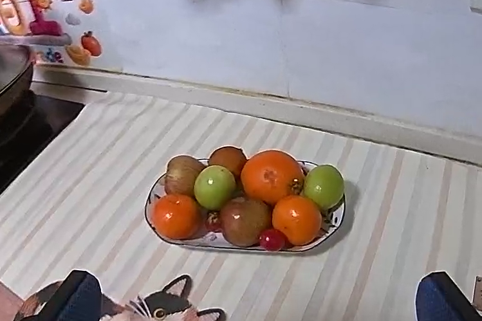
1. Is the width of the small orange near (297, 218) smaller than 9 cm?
Yep.
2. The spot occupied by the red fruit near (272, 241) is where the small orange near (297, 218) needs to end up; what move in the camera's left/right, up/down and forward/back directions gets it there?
Left 3 cm, down 3 cm, back 0 cm.
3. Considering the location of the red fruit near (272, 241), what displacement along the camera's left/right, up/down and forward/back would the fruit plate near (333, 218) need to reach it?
Left 8 cm, down 2 cm, back 4 cm.
